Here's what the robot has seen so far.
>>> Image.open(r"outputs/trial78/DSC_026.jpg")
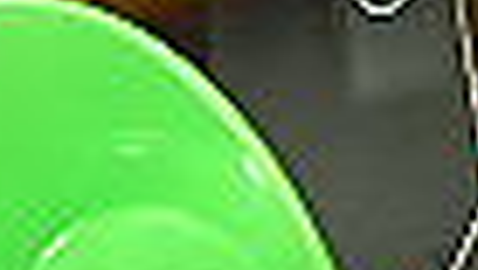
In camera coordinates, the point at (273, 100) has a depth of 55.6 centimeters.
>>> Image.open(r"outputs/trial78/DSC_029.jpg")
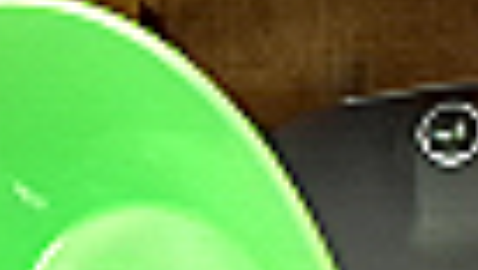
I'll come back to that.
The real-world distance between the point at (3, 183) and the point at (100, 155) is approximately 3.4 centimeters.
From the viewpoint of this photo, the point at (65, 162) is 18.9 centimeters away.
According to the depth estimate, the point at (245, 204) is 15.1 centimeters from the camera.
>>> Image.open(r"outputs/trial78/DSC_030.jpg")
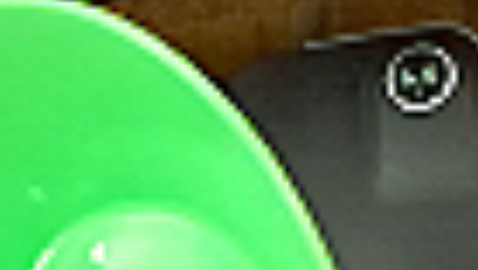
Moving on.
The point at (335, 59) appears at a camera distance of 54.2 centimeters.
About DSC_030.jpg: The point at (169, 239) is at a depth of 17.5 centimeters.
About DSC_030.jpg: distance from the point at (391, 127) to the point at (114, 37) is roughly 38.0 centimeters
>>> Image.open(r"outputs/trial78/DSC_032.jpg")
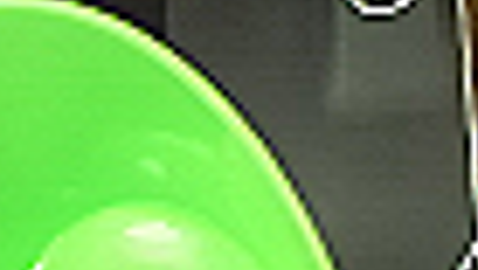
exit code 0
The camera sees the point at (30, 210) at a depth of 18.5 centimeters.
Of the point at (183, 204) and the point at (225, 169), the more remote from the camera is the point at (183, 204).
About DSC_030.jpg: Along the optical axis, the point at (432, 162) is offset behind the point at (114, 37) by 32.6 centimeters.
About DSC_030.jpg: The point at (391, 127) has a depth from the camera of 49.8 centimeters.
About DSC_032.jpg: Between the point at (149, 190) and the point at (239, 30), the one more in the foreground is the point at (149, 190).
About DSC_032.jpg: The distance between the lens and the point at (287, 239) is 12.8 centimeters.
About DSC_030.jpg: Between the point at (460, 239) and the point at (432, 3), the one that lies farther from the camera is the point at (432, 3).
